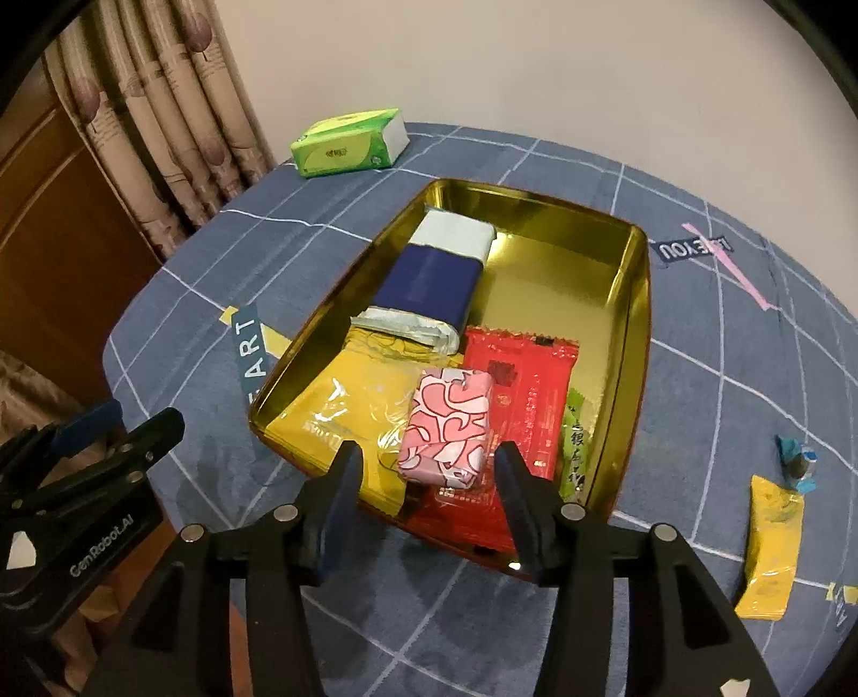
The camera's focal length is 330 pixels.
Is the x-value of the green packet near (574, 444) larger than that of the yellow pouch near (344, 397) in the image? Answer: yes
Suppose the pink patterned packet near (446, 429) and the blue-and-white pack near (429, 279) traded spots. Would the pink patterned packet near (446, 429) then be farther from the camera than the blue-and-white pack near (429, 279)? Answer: yes
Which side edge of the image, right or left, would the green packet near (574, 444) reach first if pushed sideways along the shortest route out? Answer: right
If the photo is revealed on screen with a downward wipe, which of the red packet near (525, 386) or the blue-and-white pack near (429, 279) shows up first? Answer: the blue-and-white pack
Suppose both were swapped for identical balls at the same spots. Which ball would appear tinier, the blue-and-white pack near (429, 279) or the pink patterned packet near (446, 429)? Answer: the blue-and-white pack
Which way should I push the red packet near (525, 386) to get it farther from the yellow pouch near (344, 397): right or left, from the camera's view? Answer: right
